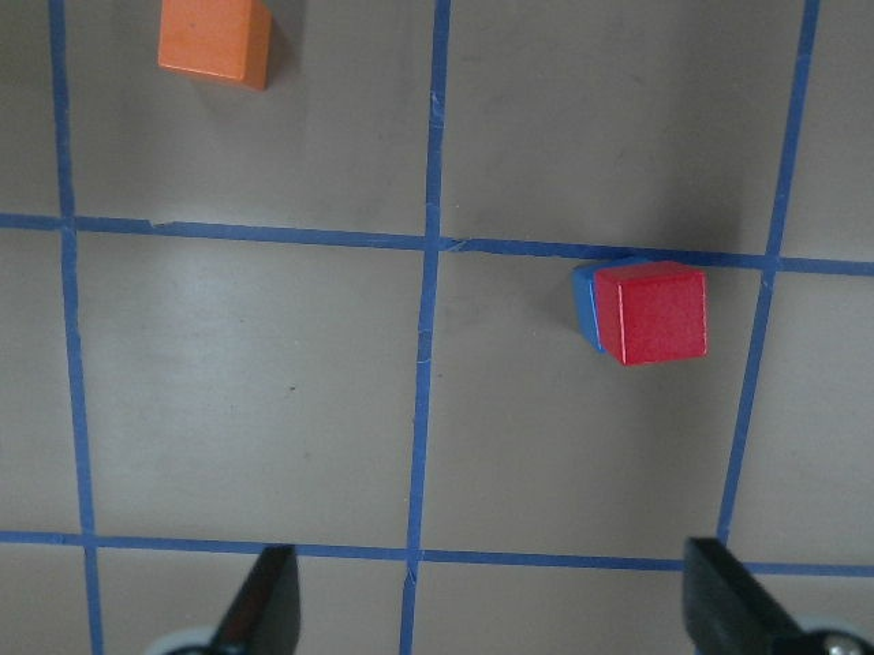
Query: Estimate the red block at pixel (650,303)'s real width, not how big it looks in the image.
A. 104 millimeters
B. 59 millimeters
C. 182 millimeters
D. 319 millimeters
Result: B
